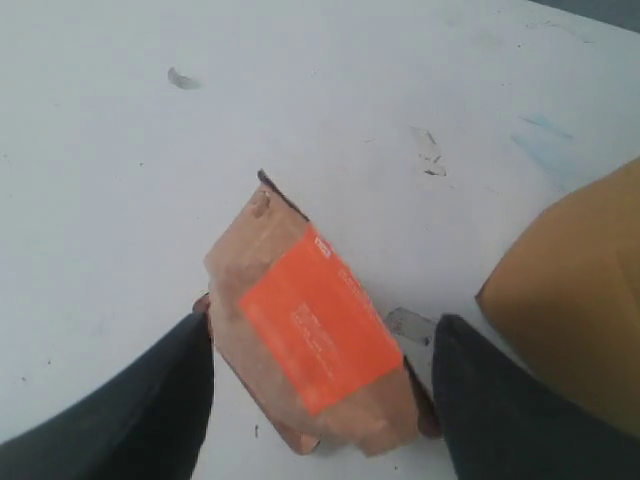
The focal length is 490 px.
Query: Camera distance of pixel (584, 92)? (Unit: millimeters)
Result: 536 millimeters
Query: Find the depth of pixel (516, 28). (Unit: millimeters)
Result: 551 millimeters
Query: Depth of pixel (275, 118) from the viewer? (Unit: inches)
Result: 16.7 inches
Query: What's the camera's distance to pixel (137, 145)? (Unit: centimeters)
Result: 38.0 centimeters
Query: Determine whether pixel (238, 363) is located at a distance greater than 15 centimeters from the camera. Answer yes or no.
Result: yes
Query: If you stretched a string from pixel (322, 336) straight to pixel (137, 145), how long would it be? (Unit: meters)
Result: 0.241 meters
